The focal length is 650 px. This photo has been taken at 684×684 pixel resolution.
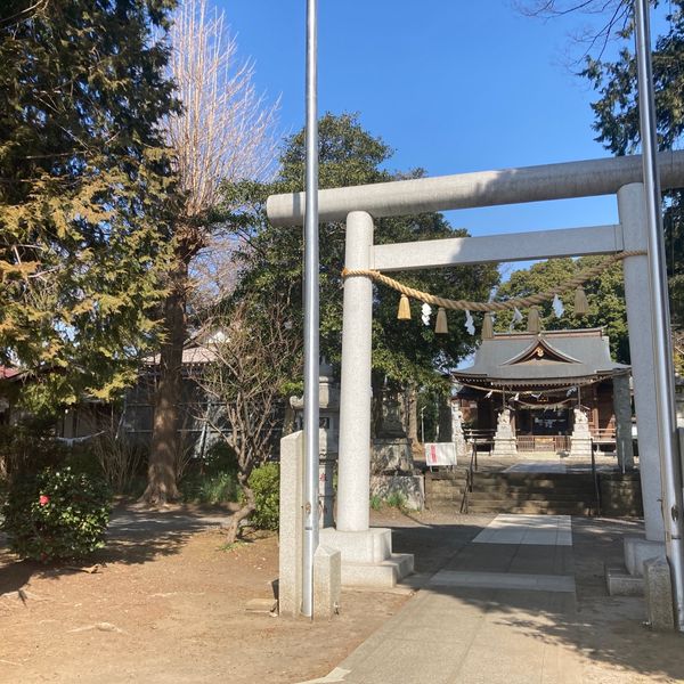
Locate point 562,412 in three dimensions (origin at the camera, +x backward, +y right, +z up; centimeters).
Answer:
(-3288, 1124, -357)

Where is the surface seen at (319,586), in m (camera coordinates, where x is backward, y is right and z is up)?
(-6.04, -0.21, -2.29)

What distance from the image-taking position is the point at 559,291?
7887mm

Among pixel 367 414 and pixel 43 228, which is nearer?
pixel 43 228

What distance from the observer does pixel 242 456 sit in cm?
994

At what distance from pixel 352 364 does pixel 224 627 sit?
3526 mm

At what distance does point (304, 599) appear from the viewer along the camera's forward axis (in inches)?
236

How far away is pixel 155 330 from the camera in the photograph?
758 centimetres

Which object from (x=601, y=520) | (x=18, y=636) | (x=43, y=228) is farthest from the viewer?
(x=601, y=520)

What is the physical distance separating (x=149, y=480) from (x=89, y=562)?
8.00m

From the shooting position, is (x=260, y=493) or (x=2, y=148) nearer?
(x=2, y=148)

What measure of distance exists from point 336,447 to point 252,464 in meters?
2.55

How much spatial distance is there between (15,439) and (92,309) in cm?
1046

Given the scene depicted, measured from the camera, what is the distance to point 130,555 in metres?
9.09

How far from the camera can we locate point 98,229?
7.82 metres

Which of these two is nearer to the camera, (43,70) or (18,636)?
(18,636)

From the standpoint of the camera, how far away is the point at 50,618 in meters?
6.05

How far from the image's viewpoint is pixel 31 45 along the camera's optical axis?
6.93 m

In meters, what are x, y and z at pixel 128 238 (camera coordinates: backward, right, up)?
(-7.12, -2.36, 1.14)

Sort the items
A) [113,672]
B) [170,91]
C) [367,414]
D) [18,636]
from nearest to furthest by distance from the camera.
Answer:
1. [113,672]
2. [18,636]
3. [367,414]
4. [170,91]

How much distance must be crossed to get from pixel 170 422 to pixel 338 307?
5659 mm

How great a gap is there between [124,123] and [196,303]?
366 inches

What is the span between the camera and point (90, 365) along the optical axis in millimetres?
6887
